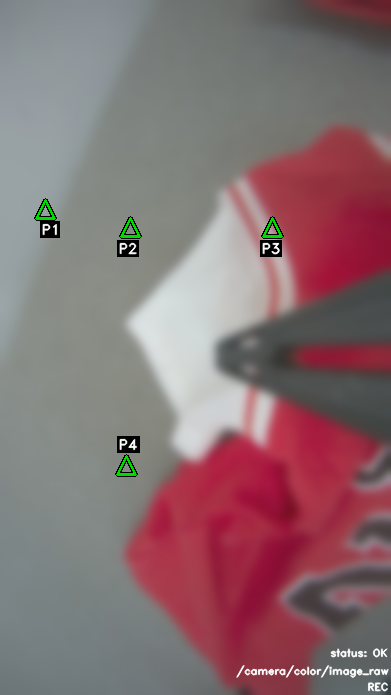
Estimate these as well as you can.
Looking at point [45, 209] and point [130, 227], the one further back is point [45, 209].
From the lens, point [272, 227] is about 13.5 cm away.
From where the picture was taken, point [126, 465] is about 21.3 cm away.
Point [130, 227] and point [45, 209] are 27.6 cm apart.
